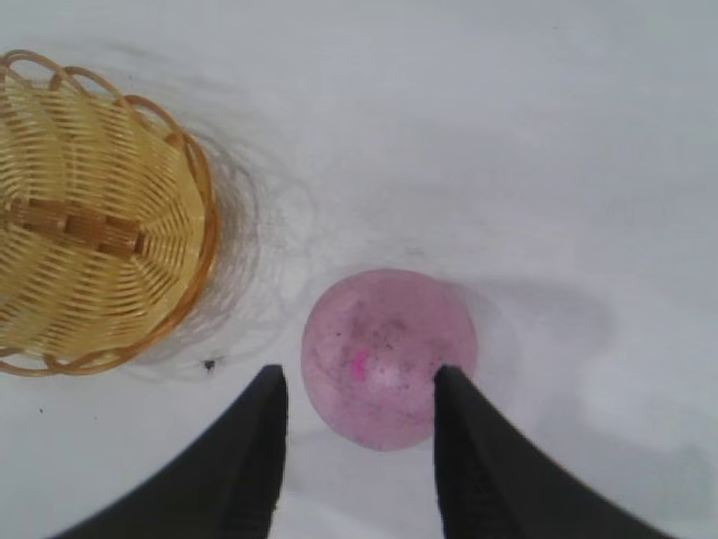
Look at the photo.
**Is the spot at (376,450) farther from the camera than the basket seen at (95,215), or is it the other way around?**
Looks like the basket seen at (95,215).

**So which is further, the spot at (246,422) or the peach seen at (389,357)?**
It would be the peach seen at (389,357).

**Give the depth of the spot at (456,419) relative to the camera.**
Depth: 10.0 cm.

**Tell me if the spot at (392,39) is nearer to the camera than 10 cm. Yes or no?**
No

